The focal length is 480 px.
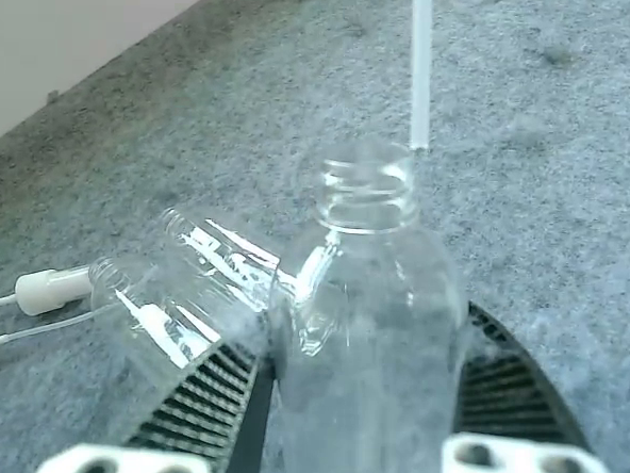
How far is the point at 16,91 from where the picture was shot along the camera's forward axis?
418 mm

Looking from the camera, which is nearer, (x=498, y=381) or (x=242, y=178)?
(x=498, y=381)

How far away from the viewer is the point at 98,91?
0.429 m

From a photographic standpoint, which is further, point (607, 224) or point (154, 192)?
point (154, 192)

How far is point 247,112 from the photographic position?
35.5 cm

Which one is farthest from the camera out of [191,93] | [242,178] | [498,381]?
[191,93]

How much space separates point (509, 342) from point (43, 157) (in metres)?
0.385

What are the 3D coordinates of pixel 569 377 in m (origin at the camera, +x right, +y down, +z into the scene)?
(0.096, 0.053, 0.183)

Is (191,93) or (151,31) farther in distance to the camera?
(151,31)

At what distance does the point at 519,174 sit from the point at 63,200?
29.4 centimetres

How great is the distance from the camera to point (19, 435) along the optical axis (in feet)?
0.722

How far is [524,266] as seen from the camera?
0.219m

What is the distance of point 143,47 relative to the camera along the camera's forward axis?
1.543 feet

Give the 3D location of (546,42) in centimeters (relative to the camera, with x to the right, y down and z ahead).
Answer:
(15.5, -13.0, 32.6)

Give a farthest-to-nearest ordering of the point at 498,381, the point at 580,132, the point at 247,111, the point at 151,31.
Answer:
the point at 151,31, the point at 247,111, the point at 580,132, the point at 498,381

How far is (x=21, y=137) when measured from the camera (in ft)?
1.330

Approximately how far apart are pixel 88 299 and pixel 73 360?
0.036 metres

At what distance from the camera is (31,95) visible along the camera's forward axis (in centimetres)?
42.8

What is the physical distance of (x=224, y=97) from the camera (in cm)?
37.6

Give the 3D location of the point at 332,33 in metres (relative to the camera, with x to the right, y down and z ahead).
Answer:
(0.015, -0.169, 0.403)

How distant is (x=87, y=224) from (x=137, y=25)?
0.266m

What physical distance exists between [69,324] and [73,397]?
4.6 centimetres

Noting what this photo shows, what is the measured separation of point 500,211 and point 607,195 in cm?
4.9
